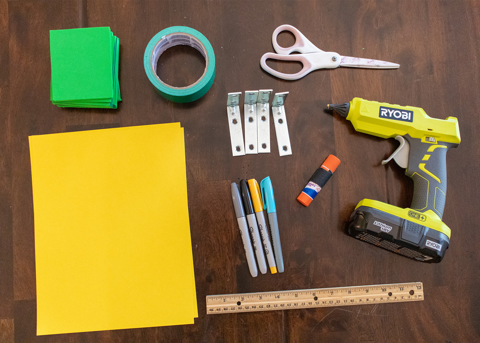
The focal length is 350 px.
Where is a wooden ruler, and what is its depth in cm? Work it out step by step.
Location: (314, 298)
Opposite edges: (208, 305), (421, 290)
Span in pixels = √((421 - 208)² + (305 - 290)²) = 214 px
True span ≈ 29.4 cm
Depth = focal length · true span / span in pixels = 350 · 29.4 / 214 = 48.1 cm
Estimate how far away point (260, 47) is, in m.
0.510
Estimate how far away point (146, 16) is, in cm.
50.9
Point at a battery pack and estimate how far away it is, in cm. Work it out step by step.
Location: (398, 234)
Opposite edges: (350, 218), (445, 251)
Span in pixels = √((445 - 350)² + (251 - 218)²) = 101 px
True span ≈ 13.1 cm
Depth = focal length · true span / span in pixels = 350 · 13.1 / 101 = 45.4 cm
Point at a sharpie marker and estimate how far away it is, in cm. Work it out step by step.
Location: (262, 223)
Opposite edges: (252, 178), (274, 273)
Span in pixels = √((274 - 252)² + (273 - 178)²) = 98 px
True span ≈ 13.3 cm
Depth = focal length · true span / span in pixels = 350 · 13.3 / 98 = 47.5 cm
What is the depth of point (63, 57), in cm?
48.3
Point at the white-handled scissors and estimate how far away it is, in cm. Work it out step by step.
Location: (313, 56)
Opposite edges: (265, 54), (398, 66)
Span in pixels = √((398 - 265)² + (66 - 54)²) = 134 px
True span ≈ 19.5 cm
Depth = focal length · true span / span in pixels = 350 · 19.5 / 134 = 50.9 cm
